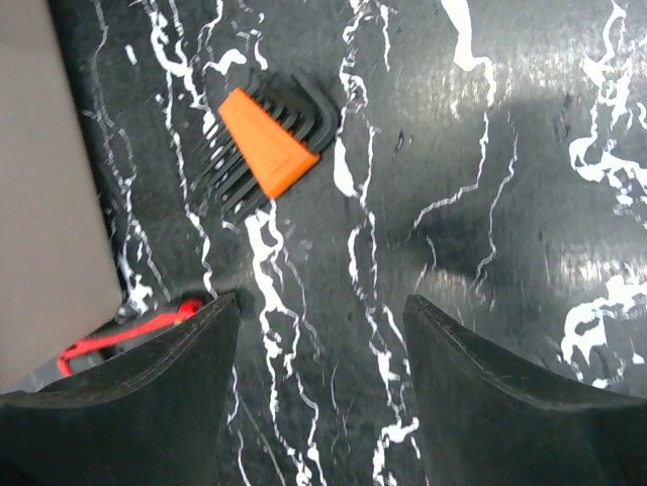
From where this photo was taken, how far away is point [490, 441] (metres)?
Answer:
around 0.070 metres
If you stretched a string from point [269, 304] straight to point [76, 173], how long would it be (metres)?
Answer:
around 0.131 metres
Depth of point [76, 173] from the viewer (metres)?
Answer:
around 0.245 metres
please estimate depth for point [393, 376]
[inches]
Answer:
around 8.8 inches
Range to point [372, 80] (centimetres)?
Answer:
around 19.0 centimetres
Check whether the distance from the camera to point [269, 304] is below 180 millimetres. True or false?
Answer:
false
